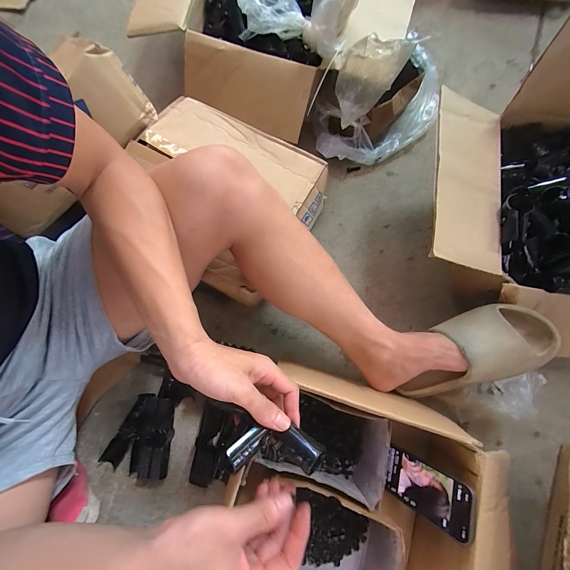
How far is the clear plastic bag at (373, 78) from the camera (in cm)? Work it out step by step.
Opposite edges: (374, 34), (374, 164)
Physical size across the line of sight ≈ 25.0 cm
Size in pixels = 164 - 34 = 130 px
Focal length ≈ 270 px
Distance = focal length * physical size / size in pixels = 270 * 25.0 / 130 = 51.9 cm
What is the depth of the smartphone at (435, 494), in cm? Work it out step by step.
Opposite edges: (388, 461), (474, 522)
Physical size across the line of sight ≈ 15.9 cm
Size in pixels = sqrt((474 - 388)^2 + (522 - 461)^2) = 105 px
Distance = focal length * physical size / size in pixels = 270 * 15.9 / 105 = 40.9 cm
